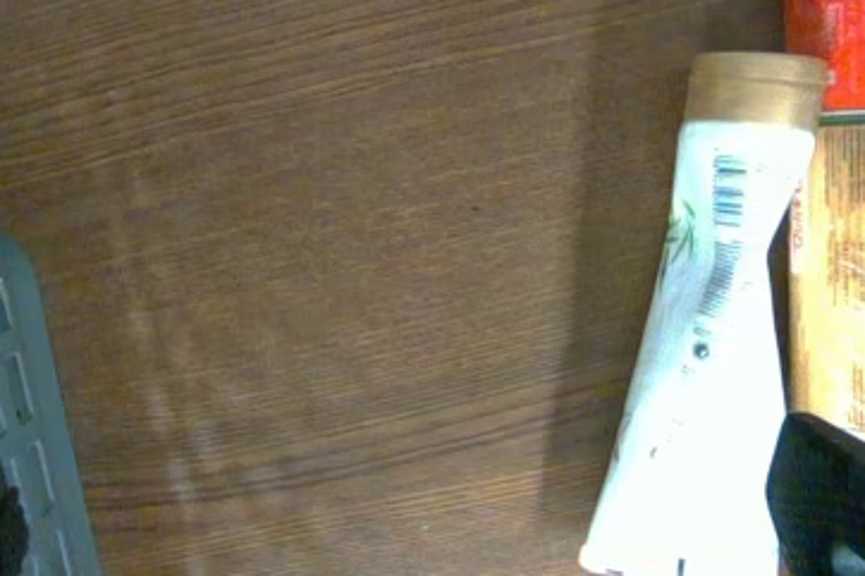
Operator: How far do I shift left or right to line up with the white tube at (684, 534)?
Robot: Around 11.7 cm to the right.
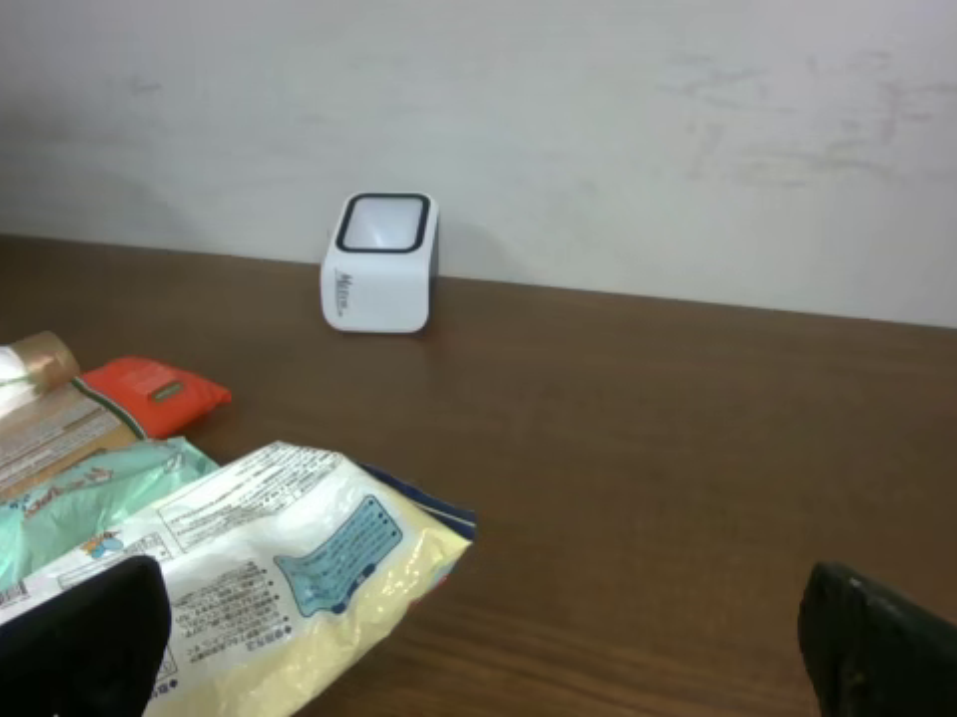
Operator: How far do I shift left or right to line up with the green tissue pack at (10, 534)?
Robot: Around 21.3 cm to the left.
